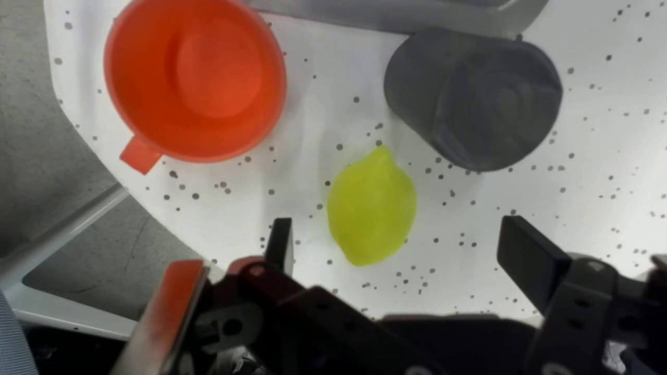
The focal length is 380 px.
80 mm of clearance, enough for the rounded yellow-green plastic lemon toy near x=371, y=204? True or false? True.
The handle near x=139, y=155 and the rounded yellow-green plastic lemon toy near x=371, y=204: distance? 101 mm.
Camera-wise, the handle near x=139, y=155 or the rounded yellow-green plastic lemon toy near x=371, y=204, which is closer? The handle.
